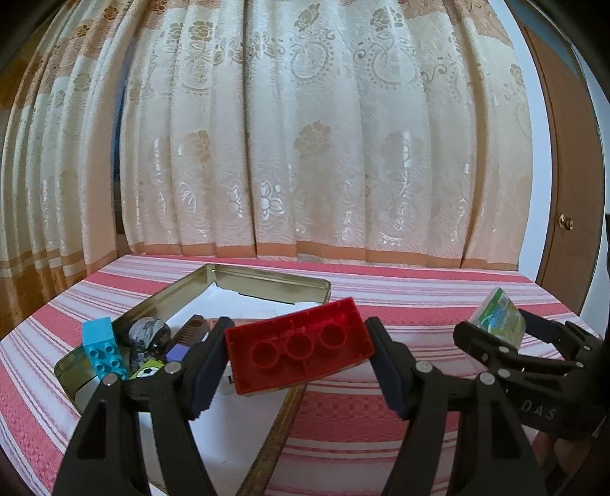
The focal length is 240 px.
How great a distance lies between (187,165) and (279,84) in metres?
0.270

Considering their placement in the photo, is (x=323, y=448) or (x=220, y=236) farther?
(x=220, y=236)

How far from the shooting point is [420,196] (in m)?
0.443

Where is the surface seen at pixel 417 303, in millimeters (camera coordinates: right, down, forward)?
(196, 69, 345)

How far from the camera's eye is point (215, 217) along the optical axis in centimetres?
48.9

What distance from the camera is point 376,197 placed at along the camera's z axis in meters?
0.464

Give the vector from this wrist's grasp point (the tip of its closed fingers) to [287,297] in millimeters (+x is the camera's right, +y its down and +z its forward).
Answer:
(-15, 18, 200)

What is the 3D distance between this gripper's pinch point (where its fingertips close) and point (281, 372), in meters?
0.042

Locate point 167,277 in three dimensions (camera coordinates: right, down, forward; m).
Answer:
(-0.261, 0.032, 0.411)

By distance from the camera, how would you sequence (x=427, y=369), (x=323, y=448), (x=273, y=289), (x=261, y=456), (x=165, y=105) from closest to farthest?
1. (x=427, y=369)
2. (x=261, y=456)
3. (x=323, y=448)
4. (x=273, y=289)
5. (x=165, y=105)

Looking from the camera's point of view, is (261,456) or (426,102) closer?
(261,456)

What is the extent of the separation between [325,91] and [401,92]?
0.162 metres

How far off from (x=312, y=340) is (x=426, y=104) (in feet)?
1.707

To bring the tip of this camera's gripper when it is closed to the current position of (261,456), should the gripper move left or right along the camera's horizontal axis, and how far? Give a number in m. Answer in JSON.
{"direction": "left", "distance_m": 0.020}

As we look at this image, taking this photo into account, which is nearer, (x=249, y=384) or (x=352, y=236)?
(x=249, y=384)

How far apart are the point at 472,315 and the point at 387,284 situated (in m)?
0.288

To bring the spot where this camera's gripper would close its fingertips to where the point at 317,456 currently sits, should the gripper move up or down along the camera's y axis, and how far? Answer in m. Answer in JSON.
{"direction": "down", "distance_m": 0.110}

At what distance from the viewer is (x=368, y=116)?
405mm

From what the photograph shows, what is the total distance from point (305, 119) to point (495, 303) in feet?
1.511

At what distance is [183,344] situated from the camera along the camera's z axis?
0.213m

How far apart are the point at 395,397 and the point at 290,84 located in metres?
0.555

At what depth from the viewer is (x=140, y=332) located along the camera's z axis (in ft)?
0.562

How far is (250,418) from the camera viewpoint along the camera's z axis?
0.156m

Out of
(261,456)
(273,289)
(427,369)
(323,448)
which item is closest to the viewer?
(427,369)

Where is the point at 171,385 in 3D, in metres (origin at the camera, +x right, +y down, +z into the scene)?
(-0.042, 0.042, 0.061)

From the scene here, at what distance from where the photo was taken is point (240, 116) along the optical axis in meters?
0.391

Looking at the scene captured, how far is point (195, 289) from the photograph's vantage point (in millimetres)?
325
